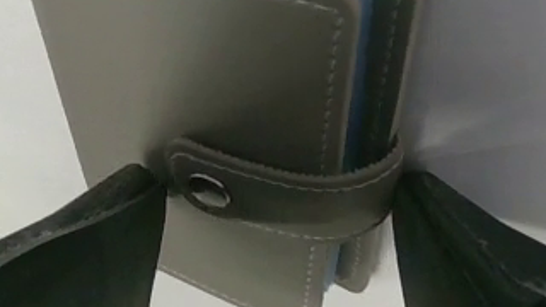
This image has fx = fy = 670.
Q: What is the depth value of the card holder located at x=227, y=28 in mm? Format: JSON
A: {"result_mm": 115}
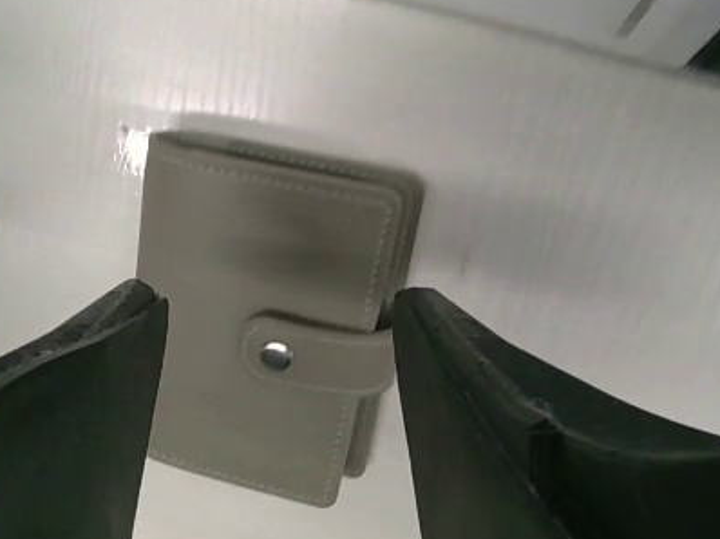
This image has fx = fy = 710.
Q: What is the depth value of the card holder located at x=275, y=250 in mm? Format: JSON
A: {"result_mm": 198}
